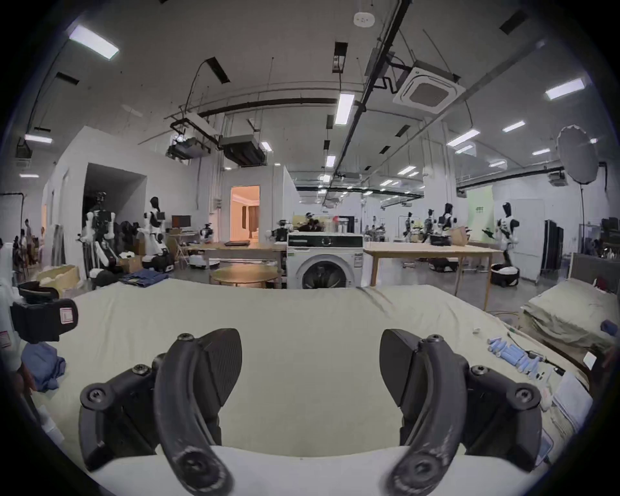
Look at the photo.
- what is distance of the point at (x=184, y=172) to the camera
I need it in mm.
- approx. 4810mm
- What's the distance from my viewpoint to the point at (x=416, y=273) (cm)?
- approx. 350cm
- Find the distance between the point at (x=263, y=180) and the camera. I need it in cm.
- approx. 606cm
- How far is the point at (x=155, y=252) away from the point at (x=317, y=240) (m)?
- approx. 3.68m
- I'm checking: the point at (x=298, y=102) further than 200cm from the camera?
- yes
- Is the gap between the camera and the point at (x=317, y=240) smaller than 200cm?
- yes
